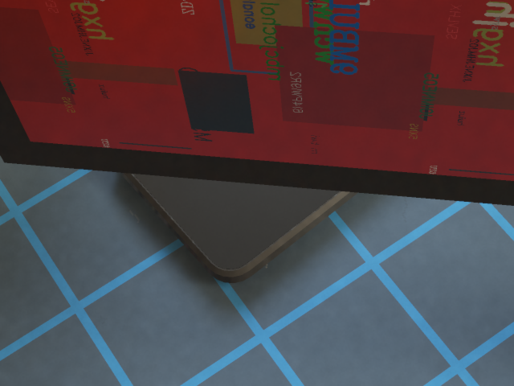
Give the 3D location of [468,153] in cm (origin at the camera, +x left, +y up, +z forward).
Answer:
(-4.0, 0.7, 19.6)

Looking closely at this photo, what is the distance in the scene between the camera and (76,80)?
0.19m

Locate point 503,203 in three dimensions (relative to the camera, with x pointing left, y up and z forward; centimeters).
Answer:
(-5.0, -0.2, 21.2)

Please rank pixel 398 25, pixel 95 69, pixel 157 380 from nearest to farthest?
pixel 398 25 → pixel 95 69 → pixel 157 380

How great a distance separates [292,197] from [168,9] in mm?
190

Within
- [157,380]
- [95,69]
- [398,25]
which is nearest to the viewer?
[398,25]

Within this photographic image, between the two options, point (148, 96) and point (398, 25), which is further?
point (148, 96)

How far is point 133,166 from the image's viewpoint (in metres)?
0.22

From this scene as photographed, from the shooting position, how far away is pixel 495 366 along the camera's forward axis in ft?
1.08

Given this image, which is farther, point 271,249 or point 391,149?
point 271,249

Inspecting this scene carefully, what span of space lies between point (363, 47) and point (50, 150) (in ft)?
0.26

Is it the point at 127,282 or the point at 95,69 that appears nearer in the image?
the point at 95,69

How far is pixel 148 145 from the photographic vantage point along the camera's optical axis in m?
0.21

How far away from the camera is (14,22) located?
0.18 meters

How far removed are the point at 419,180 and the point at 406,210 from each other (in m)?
0.15

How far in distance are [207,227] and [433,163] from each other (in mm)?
160

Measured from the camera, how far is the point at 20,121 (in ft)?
0.69

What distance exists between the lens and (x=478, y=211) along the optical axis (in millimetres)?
357

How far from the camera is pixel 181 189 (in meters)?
0.36

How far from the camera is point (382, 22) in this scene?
0.17m

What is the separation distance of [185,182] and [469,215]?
0.10 metres

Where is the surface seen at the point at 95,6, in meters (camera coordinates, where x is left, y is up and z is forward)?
(0.027, 0.031, 0.172)
